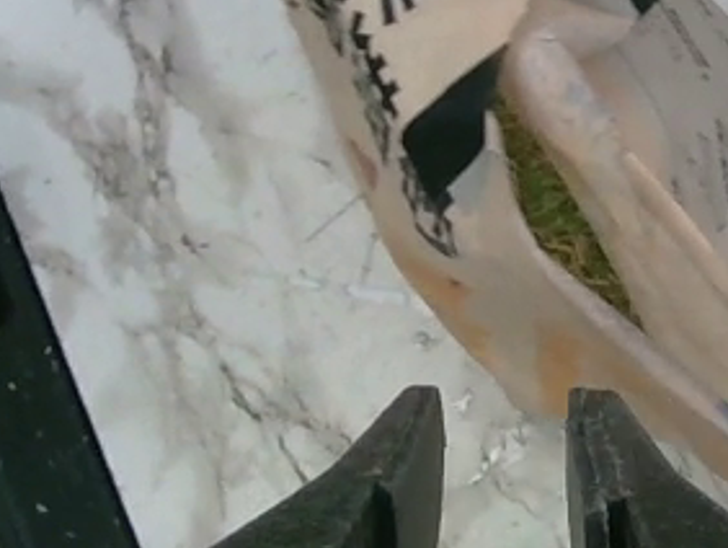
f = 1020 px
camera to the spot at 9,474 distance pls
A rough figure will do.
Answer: Around 47 cm.
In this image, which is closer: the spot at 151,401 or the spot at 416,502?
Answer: The spot at 416,502.
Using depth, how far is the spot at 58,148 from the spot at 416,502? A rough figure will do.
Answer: They're about 42 cm apart.
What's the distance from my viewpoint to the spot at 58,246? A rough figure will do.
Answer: I'd estimate 48 cm.
